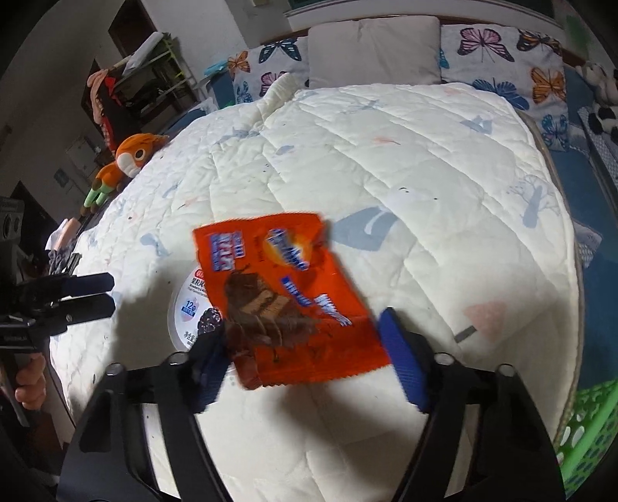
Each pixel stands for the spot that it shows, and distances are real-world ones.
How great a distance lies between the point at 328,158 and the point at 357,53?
0.839m

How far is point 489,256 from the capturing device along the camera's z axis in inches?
4.54

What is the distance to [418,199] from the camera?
0.513ft

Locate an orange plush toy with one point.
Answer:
[131,155]

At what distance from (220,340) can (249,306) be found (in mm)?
24

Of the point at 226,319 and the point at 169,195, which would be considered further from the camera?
the point at 169,195

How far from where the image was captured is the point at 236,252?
0.128 meters

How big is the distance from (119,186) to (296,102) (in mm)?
534

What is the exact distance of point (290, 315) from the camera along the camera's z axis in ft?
0.352

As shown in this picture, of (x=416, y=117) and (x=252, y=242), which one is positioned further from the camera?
(x=416, y=117)

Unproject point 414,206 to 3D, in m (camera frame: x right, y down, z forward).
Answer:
(0.072, -0.030, 0.154)

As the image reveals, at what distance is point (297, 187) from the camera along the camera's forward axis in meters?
0.206

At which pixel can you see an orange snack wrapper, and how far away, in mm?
[294, 297], 116 mm

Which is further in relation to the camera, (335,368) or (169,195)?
(169,195)

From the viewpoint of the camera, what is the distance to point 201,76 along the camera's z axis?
1349 millimetres

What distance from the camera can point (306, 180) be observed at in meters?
0.207

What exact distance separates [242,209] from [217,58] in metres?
1.715

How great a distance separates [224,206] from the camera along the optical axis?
0.226 meters

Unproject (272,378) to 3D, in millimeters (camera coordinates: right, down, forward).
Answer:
(-16, 54, 89)

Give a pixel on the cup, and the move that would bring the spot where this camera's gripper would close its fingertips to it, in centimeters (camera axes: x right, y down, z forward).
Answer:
(189, 309), offset (-8.2, 0.4, 1.2)

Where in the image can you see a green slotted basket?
(591, 425)
